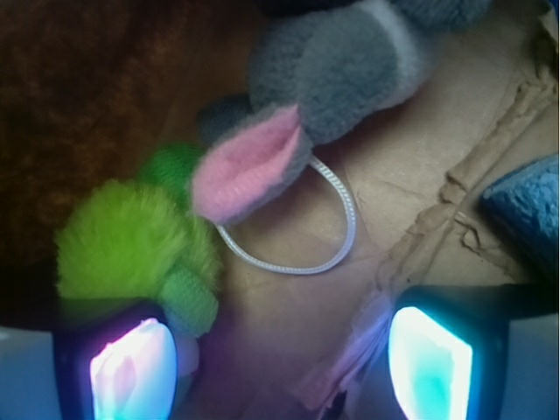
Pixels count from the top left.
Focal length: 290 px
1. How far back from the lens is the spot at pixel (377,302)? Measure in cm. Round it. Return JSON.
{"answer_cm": 8}
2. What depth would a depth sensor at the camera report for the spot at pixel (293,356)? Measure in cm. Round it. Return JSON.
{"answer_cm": 8}
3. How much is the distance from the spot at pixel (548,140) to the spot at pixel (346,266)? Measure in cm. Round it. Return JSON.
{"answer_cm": 6}
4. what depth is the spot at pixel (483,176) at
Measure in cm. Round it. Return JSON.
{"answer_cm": 7}
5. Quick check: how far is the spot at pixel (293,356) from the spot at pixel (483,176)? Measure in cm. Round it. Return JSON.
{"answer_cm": 7}
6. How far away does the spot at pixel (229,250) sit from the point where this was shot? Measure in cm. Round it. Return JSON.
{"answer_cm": 9}
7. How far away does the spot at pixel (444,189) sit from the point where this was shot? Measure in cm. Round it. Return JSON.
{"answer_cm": 8}
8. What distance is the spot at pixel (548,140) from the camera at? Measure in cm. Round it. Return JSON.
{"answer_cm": 7}
